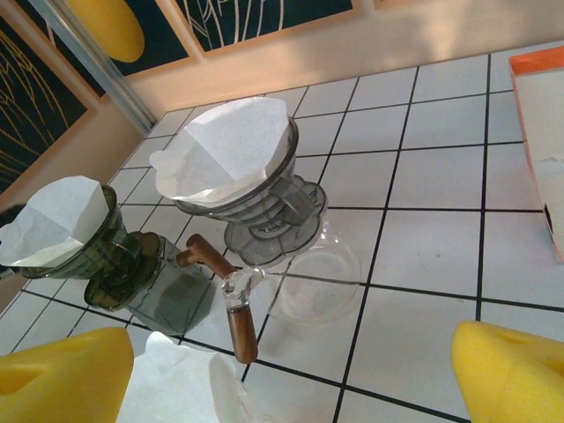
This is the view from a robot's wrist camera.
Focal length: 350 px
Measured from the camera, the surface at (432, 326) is 304 mm away.
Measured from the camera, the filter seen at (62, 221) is 286 mm away.
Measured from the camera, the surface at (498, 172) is 376 mm away.
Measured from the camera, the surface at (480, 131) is 422 mm away.
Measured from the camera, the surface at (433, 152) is 432 mm away.
